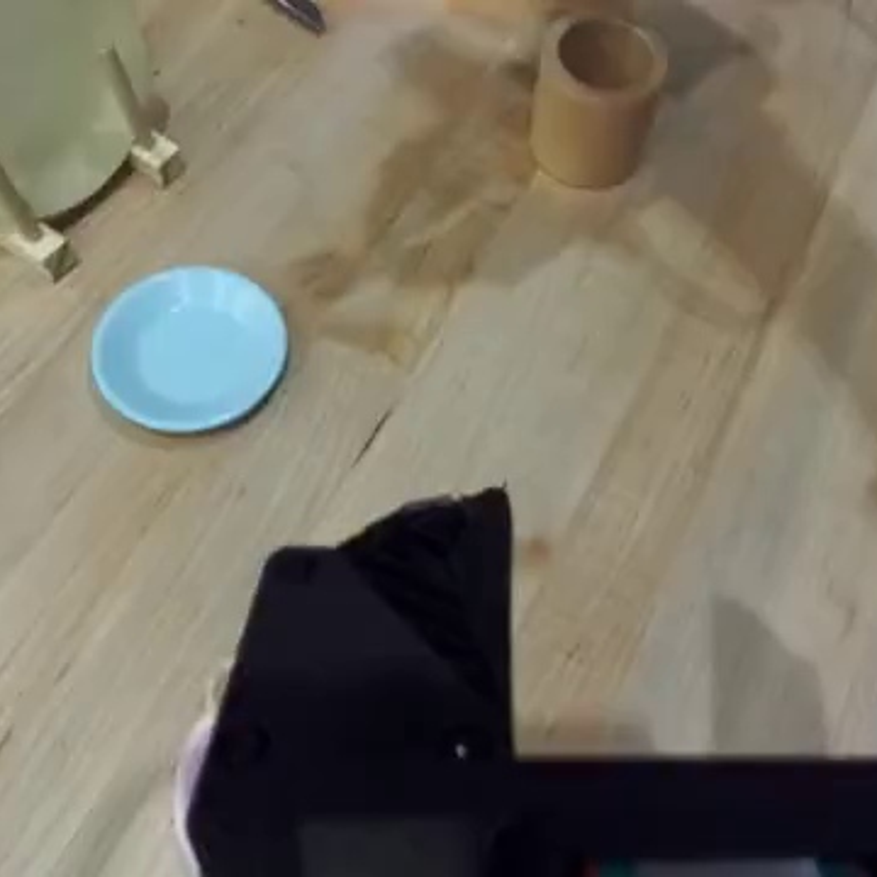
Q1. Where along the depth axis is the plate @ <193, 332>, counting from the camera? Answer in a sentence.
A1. Seen from the camera, the plate @ <193, 332> lies at a depth of 37.7 cm.

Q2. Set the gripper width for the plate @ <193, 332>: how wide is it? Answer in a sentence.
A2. From the image, the width of the plate @ <193, 332> is estimated at 7.7 cm.

